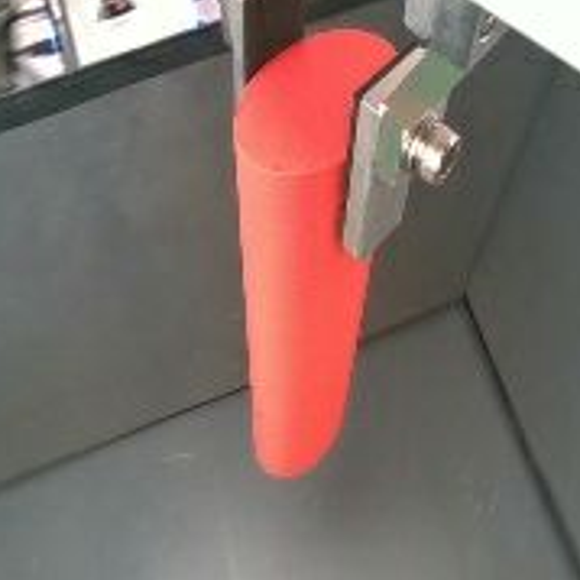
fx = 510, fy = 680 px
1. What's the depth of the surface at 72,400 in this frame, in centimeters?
42.4 cm.
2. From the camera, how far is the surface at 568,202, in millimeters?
409 mm.
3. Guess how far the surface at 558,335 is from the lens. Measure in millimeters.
404 mm.
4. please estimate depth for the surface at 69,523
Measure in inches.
16.5 in.
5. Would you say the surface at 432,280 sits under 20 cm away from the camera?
No.
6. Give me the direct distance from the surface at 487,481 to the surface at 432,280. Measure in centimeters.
13.5 cm.
